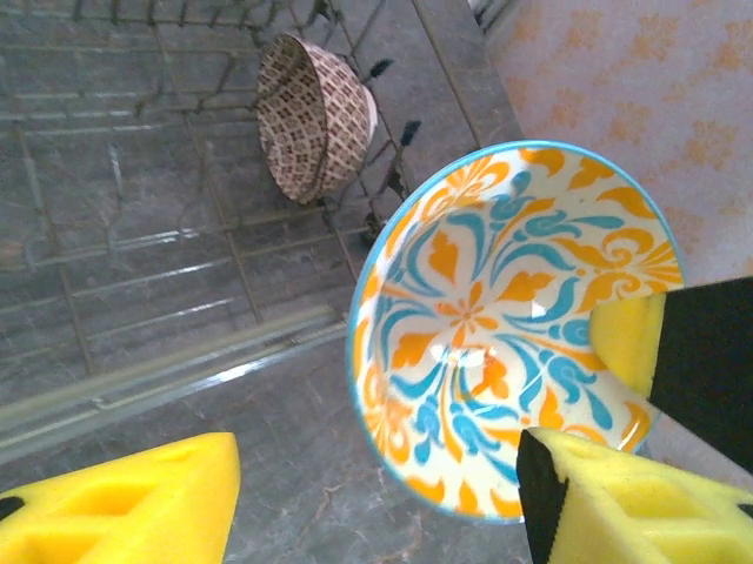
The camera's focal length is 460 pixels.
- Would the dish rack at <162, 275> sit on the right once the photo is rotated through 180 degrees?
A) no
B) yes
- B
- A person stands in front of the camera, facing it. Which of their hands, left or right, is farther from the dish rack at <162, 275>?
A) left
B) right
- A
